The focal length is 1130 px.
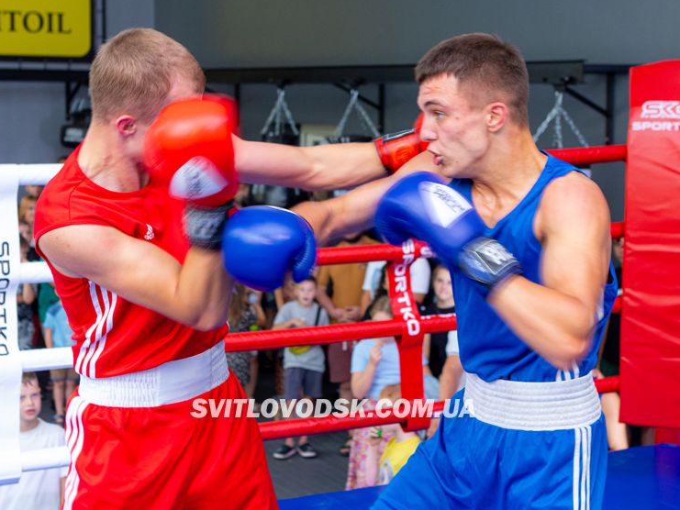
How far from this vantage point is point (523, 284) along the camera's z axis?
175 centimetres

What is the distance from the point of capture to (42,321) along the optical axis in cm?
687

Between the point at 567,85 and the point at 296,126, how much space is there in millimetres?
4024

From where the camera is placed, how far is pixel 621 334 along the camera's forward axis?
3514 mm

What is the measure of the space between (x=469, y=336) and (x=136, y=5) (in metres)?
11.1

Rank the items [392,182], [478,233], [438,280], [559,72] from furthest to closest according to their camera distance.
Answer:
[559,72], [438,280], [392,182], [478,233]

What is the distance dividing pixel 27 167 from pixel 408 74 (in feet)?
16.3

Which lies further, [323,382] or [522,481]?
[323,382]

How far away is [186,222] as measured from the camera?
5.85ft

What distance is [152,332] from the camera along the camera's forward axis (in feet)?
6.55

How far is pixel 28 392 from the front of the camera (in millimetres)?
3934

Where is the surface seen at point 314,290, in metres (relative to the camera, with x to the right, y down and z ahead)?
(-0.14, 0.19, 6.15)

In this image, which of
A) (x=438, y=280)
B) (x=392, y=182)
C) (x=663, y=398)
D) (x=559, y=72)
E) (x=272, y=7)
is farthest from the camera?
(x=272, y=7)

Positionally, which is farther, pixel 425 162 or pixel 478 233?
pixel 425 162

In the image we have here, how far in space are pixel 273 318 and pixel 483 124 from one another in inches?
212

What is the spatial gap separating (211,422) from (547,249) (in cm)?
68

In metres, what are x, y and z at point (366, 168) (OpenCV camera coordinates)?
(0.06, -0.18, 2.35)

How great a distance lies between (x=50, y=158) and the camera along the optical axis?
1189 cm

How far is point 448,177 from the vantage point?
81.7 inches

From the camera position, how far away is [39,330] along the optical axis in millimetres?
7318

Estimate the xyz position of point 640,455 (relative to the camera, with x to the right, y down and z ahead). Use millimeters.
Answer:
(947, 631, 3567)

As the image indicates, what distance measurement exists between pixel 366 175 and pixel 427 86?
399 mm

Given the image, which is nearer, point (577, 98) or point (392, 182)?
point (392, 182)
